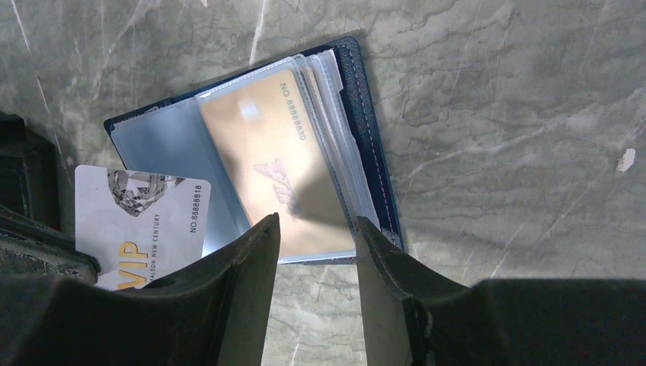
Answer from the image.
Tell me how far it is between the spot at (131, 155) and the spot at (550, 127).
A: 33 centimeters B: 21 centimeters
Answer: B
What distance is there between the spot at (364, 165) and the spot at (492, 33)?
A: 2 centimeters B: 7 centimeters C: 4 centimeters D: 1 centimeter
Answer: B
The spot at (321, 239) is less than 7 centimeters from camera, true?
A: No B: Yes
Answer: A
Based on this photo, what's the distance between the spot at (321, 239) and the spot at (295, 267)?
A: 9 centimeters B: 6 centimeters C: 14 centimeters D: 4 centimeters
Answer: D
